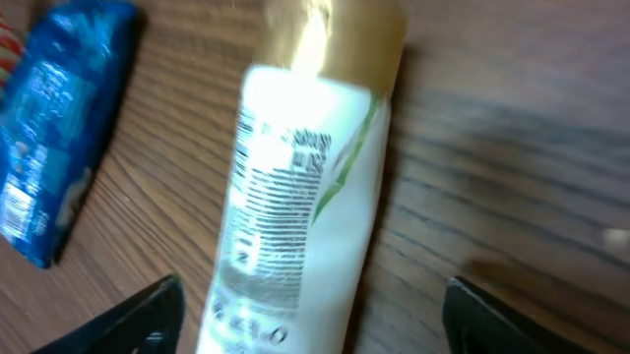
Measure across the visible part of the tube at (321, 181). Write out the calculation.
True span ≈ 4.9 cm
Endpoints: (232, 166), (379, 191)
Apparent span = √((379 − 232)² + (191 − 166)²) = 149 px
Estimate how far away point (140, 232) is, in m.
0.189
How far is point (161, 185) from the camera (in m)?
0.180
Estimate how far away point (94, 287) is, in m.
0.209
